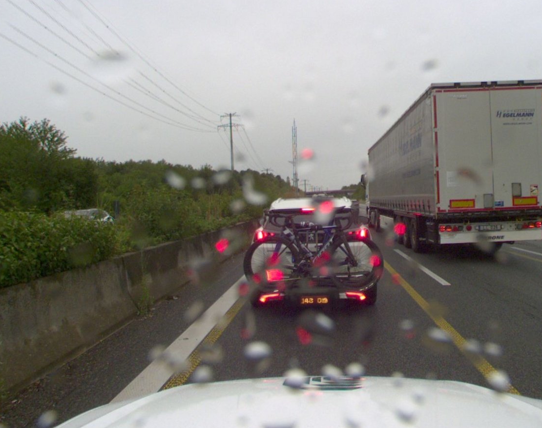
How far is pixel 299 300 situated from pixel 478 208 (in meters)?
6.10

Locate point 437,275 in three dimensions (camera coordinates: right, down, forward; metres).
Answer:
(3.28, 1.18, 8.96)

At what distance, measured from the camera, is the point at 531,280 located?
807cm

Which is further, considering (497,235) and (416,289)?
(497,235)

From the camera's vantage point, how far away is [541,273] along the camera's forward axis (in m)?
9.11

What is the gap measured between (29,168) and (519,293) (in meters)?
45.1

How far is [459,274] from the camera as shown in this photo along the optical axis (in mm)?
9395

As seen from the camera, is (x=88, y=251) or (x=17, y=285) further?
(x=88, y=251)

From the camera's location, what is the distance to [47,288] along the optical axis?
491 centimetres

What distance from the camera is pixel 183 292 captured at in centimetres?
834

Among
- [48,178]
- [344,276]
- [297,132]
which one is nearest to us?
[344,276]

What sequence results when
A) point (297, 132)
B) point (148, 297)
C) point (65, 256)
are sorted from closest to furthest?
point (65, 256) < point (148, 297) < point (297, 132)

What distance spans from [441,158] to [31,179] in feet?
127

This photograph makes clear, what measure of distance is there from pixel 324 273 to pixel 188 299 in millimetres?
2789

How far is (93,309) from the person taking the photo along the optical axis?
18.6 ft

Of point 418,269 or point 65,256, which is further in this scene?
point 418,269

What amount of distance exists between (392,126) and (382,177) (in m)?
3.27

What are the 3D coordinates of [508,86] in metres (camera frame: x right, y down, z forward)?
(5.18, -2.72, 9.71)

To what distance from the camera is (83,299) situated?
551 cm

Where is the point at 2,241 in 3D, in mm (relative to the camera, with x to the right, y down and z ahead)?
(-2173, 217, 4137)

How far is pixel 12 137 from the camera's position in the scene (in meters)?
42.7

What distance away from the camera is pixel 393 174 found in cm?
1586

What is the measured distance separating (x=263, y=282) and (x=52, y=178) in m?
42.9
